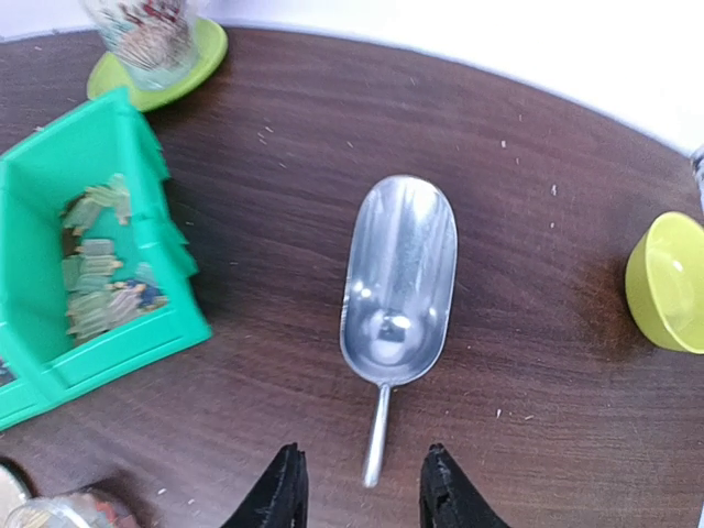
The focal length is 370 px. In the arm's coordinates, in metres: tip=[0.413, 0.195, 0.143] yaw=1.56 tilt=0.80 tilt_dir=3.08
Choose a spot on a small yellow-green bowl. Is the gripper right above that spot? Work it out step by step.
Small yellow-green bowl: pixel (666, 263)
Spot straight below the gripper: (354, 432)
Error right in the picture ~ 0.269 m
Error up in the picture ~ 0.104 m
Picture right, in the arm's axes = (cos(yaw), sin(yaw)) = (cos(1.56), sin(1.56)) = (0.011, 1.000)
Picture up, in the arm's axes = (-sin(yaw), cos(yaw)) = (-1.000, 0.011)
Move = error right * picture right + error up * picture up = 0.269 * (0.011, 1.000) + 0.104 * (-1.000, 0.011) = (-0.101, 0.270) m
Goal = tip + move = (0.413, 0.195) + (-0.101, 0.270) = (0.312, 0.465) m
Length of the move = sqrt((-0.101)**2 + 0.270**2) = 0.288 m
Lined up (within 0.02 m)? 0.288 >= 0.02, so no
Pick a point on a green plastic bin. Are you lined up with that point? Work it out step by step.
Green plastic bin: pixel (101, 140)
Spot straight below the gripper: (354, 432)
Error right in the picture ~ -0.187 m
Error up in the picture ~ 0.186 m
Picture right, in the arm's axes = (cos(yaw), sin(yaw)) = (cos(1.56), sin(1.56)) = (0.011, 1.000)
Picture up, in the arm's axes = (-sin(yaw), cos(yaw)) = (-1.000, 0.011)
Move = error right * picture right + error up * picture up = -0.187 * (0.011, 1.000) + 0.186 * (-1.000, 0.011) = (-0.188, -0.185) m
Goal = tip + move = (0.413, 0.195) + (-0.188, -0.185) = (0.225, 0.010) m
Length of the move = sqrt((-0.188)**2 + (-0.185)**2) = 0.264 m
Lined up (within 0.02 m)? 0.264 >= 0.02, so no
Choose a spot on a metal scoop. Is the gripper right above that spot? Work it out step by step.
Metal scoop: pixel (402, 264)
Spot straight below the gripper: (354, 432)
Error right in the picture ~ 0.025 m
Error up in the picture ~ 0.088 m
Picture right, in the arm's axes = (cos(yaw), sin(yaw)) = (cos(1.56), sin(1.56)) = (0.011, 1.000)
Picture up, in the arm's axes = (-sin(yaw), cos(yaw)) = (-1.000, 0.011)
Move = error right * picture right + error up * picture up = 0.025 * (0.011, 1.000) + 0.088 * (-1.000, 0.011) = (-0.088, 0.026) m
Goal = tip + move = (0.413, 0.195) + (-0.088, 0.026) = (0.325, 0.221) m
Length of the move = sqrt((-0.088)**2 + 0.026**2) = 0.092 m
Lined up (within 0.02 m)? 0.092 >= 0.02, so no
